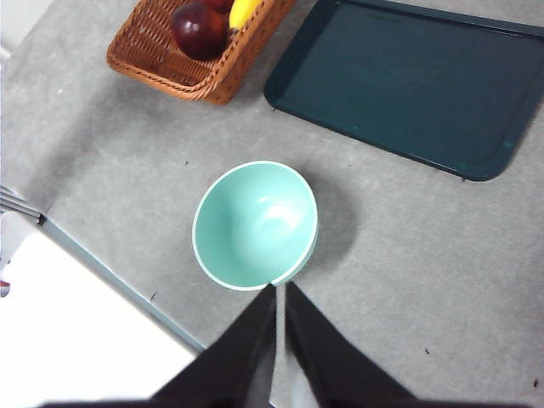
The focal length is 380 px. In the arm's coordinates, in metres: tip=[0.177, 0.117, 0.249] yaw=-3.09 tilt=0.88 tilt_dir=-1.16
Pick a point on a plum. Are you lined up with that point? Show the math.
Plum: pixel (200, 28)
Where the gripper would land, going straight down: (384, 351)
Error right in the image: about -0.165 m
Error up in the image: about 0.353 m
Image right, in the arm's axes = (cos(yaw), sin(yaw)) = (cos(-3.09), sin(-3.09)) = (-0.999, -0.052)
Image up, in the arm's axes = (-sin(yaw), cos(yaw)) = (0.052, -0.999)
Move = error right * image right + error up * image up = -0.165 * (-0.999, -0.052) + 0.353 * (0.052, -0.999) = (0.183, -0.344) m
Goal = tip + move = (0.177, 0.117) + (0.183, -0.344) = (0.360, -0.227) m
Length of the move = sqrt(0.183^2 + (-0.344)^2) = 0.390 m
Lined up (within 0.02 m)? 0.390 >= 0.02, so no
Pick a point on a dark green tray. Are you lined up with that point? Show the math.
Dark green tray: pixel (408, 81)
Where the gripper would land, going straight down: (384, 351)
Error right in the image: about 0.052 m
Error up in the image: about 0.255 m
Image right, in the arm's axes = (cos(yaw), sin(yaw)) = (cos(-3.09), sin(-3.09)) = (-0.999, -0.052)
Image up, in the arm's axes = (-sin(yaw), cos(yaw)) = (0.052, -0.999)
Move = error right * image right + error up * image up = 0.052 * (-0.999, -0.052) + 0.255 * (0.052, -0.999) = (-0.039, -0.257) m
Goal = tip + move = (0.177, 0.117) + (-0.039, -0.257) = (0.138, -0.140) m
Length of the move = sqrt((-0.039)^2 + (-0.257)^2) = 0.260 m
Lined up (within 0.02 m)? 0.260 >= 0.02, so no
